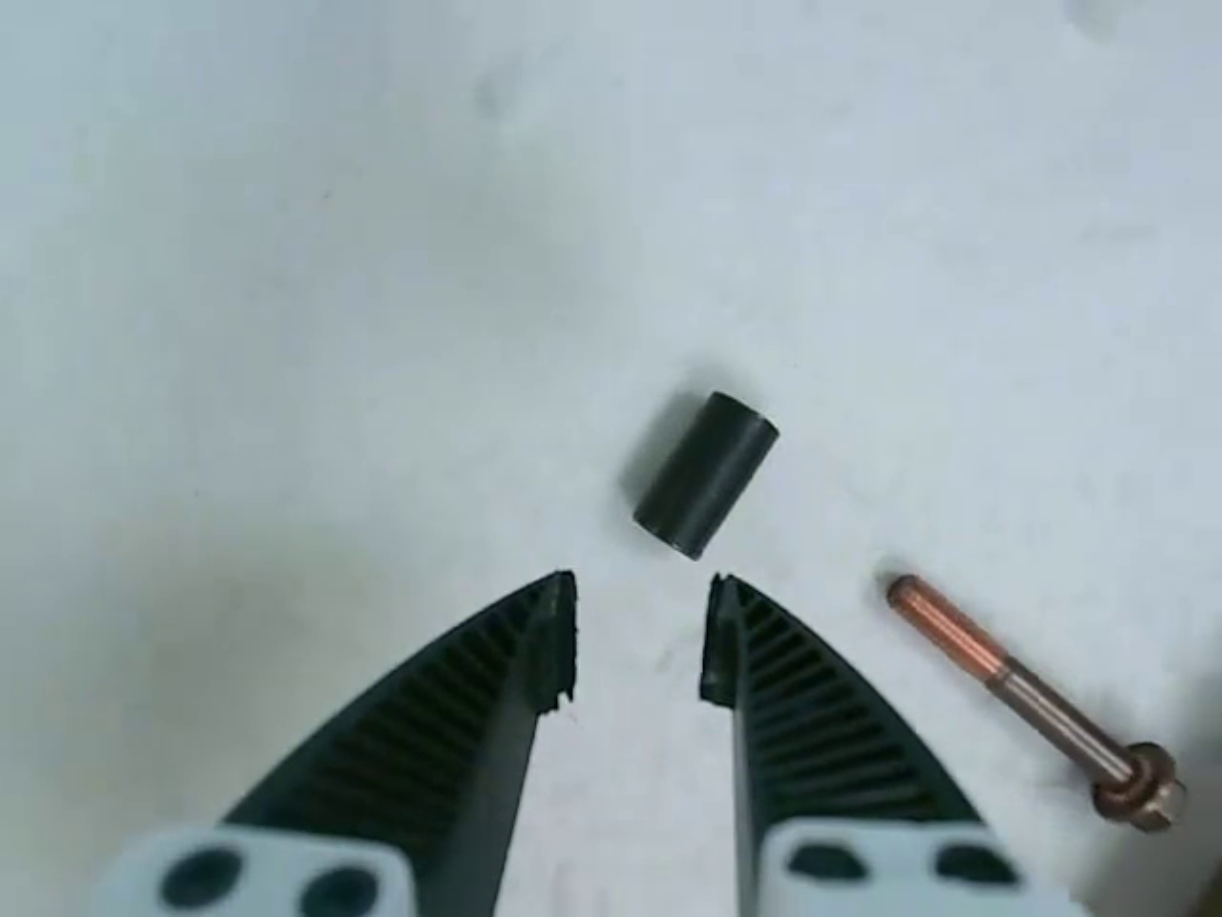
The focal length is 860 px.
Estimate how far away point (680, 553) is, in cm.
19.9
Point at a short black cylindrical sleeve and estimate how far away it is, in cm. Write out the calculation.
Position in the image: (707, 476)
Opposite edges: (662, 539), (748, 408)
Apparent size = √((748 − 662)² + (539 − 408)²) = 157 px
Real size ≈ 3.4 cm
Distance from the camera = focal length × real size / apparent size = 860 × 3.4 / 157 = 18.6 cm
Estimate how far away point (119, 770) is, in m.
0.20
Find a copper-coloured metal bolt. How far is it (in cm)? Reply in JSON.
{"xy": [1033, 698], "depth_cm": 19.0}
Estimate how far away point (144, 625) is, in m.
0.20
